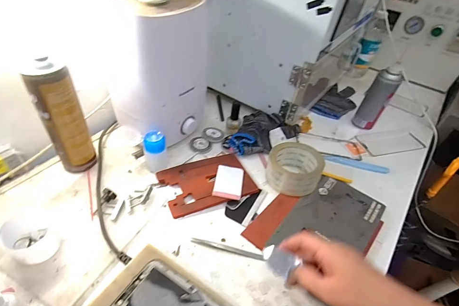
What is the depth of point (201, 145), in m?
0.58
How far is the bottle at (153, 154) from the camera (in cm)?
50.9
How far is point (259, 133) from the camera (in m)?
0.57
